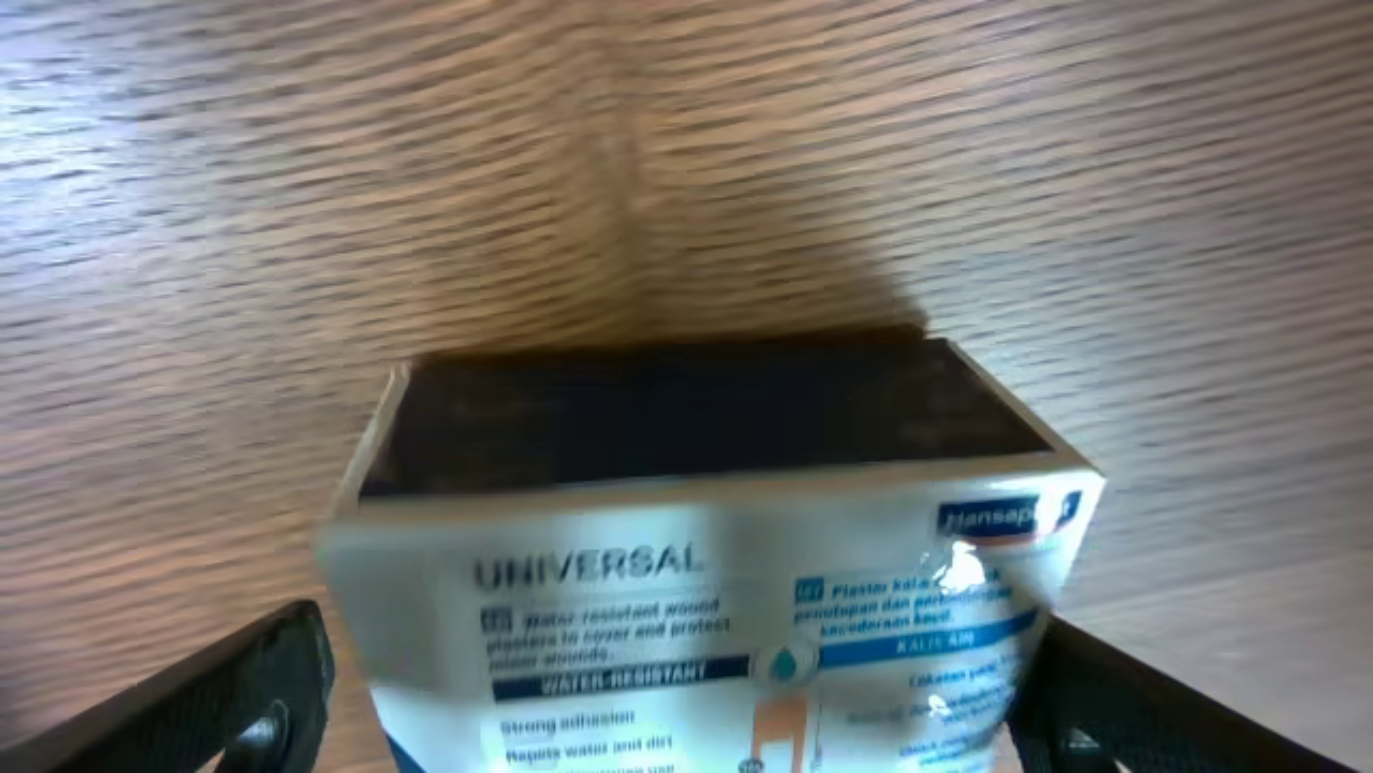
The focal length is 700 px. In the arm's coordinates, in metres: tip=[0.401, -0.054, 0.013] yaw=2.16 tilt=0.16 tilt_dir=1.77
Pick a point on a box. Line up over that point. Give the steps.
Box: at (709, 516)
Spot straight below the gripper: (678, 639)
Gap right in the picture ≈ 0.001 m
Gap up in the picture ≈ 0.033 m
Picture right, in the arm's axes = (cos(yaw), sin(yaw)) = (cos(2.16), sin(2.16)) = (-0.556, 0.831)
Picture up, in the arm's axes = (-sin(yaw), cos(yaw)) = (-0.831, -0.556)
Move = gap right × picture right + gap up × picture up = 0.001 × (-0.556, 0.831) + 0.033 × (-0.831, -0.556) = (-0.028, -0.018) m
Goal = tip + move = (0.401, -0.054) + (-0.028, -0.018) = (0.373, -0.072) m
Length of the move = √((-0.028)² + (-0.018)²) = 0.033 m
Already lined up (within 0.02 m)? 0.033 ≥ 0.02, so no
